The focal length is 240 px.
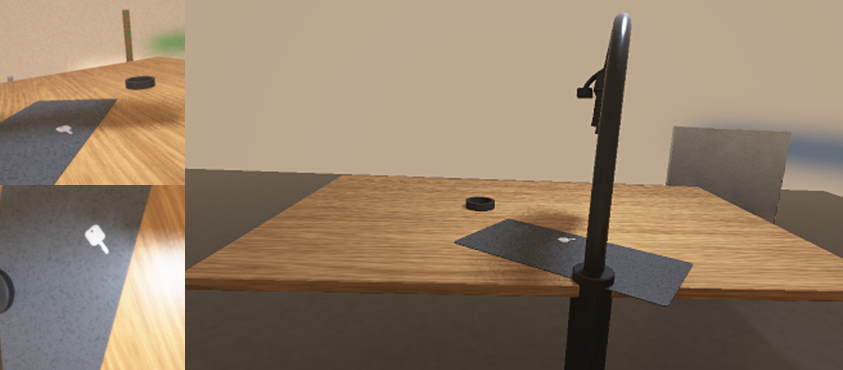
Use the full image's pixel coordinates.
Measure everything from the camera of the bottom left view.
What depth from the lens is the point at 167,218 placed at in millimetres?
345

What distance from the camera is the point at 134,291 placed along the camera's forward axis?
0.378 meters

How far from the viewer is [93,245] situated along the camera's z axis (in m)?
0.382

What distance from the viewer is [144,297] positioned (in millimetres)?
375

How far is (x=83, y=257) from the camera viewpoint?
394mm

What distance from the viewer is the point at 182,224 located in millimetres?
340

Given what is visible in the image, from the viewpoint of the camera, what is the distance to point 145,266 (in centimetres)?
36.7
